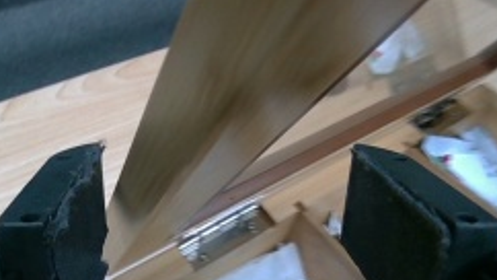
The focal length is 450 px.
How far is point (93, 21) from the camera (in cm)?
151.5
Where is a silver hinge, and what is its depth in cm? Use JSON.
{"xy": [220, 235], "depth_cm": 17.3}
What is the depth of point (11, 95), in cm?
125.9
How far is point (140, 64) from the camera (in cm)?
34.6
